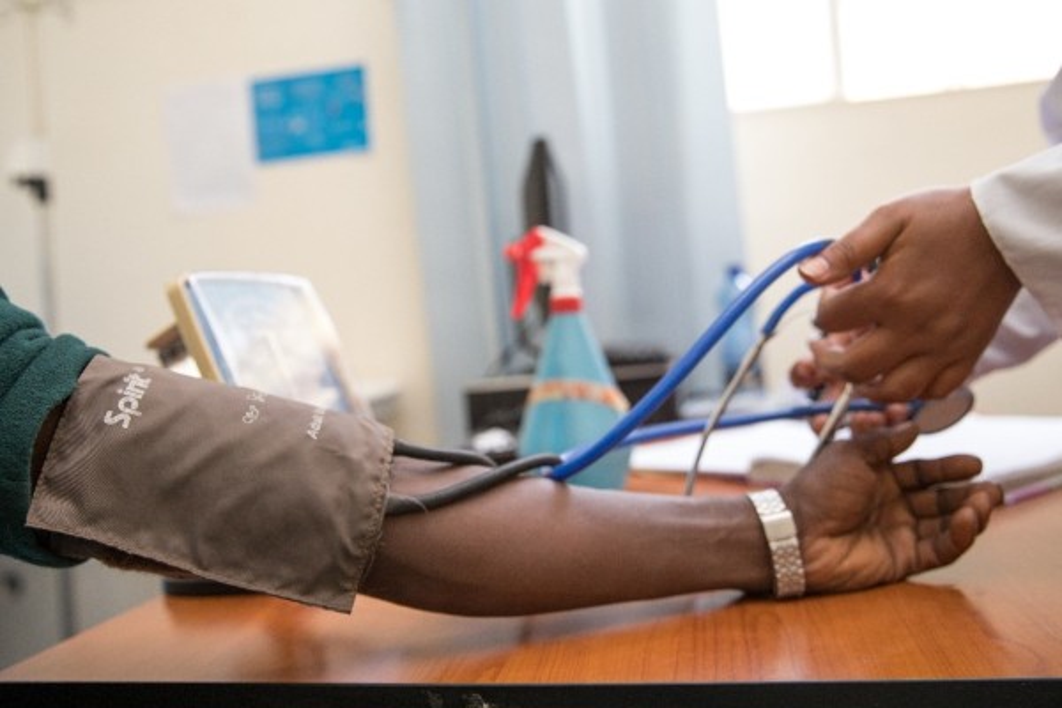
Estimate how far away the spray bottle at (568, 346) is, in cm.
98.0
